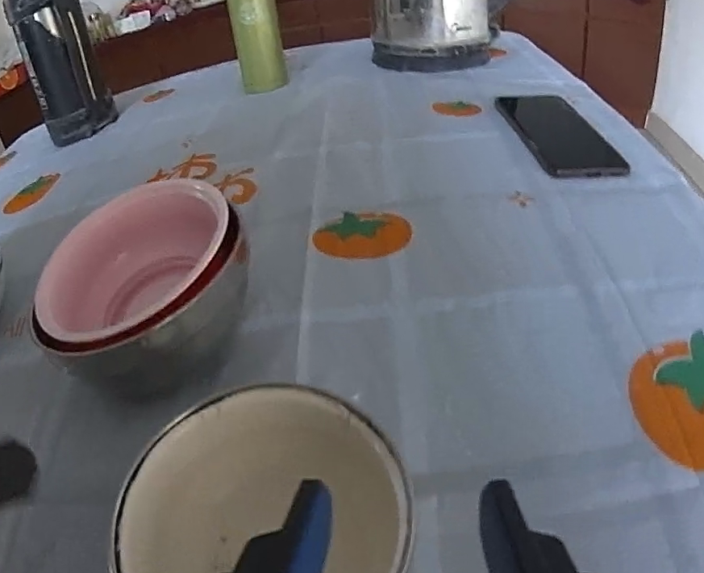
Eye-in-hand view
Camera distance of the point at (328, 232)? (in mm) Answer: approx. 329 millimetres
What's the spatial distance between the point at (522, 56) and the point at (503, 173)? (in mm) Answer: approx. 375 millimetres
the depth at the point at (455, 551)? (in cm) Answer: approx. 16 centimetres
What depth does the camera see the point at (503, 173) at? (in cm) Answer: approx. 36 centimetres
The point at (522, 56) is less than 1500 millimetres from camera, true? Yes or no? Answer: yes
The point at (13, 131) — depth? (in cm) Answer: approx. 227 centimetres
